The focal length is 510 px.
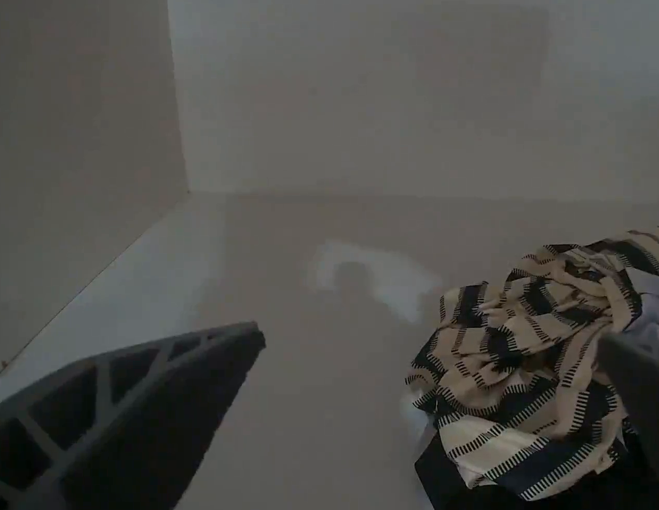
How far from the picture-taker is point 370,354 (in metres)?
0.412

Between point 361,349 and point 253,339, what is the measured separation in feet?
1.038

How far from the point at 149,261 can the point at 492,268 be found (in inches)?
14.64

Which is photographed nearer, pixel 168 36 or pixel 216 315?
pixel 216 315

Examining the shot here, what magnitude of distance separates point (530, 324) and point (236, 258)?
359 mm

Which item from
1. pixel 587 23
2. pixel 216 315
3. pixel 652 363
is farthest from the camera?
pixel 587 23

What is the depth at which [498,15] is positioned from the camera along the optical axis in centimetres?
57.4

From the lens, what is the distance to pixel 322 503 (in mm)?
295

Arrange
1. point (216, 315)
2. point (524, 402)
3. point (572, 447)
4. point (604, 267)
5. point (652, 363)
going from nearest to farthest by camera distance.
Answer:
point (652, 363)
point (572, 447)
point (524, 402)
point (604, 267)
point (216, 315)

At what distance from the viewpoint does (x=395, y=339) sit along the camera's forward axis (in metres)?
0.426

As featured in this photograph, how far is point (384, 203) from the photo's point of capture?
695 mm

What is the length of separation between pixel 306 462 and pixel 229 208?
443 millimetres

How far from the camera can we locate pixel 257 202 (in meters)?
0.721

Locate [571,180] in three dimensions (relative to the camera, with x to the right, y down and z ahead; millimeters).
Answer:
(336, -101, 659)

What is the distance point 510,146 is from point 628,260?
379mm

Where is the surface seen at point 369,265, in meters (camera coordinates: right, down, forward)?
(0.041, 0.013, 0.542)

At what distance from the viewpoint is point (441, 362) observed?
0.313 metres

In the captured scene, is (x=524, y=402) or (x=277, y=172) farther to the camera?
(x=277, y=172)

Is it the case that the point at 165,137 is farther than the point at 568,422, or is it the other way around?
the point at 165,137

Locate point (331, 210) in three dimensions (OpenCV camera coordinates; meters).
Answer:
(0.001, -0.057, 0.683)

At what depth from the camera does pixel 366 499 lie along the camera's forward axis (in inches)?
11.58

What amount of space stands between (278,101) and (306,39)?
0.091 meters

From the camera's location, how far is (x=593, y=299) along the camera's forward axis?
0.947ft
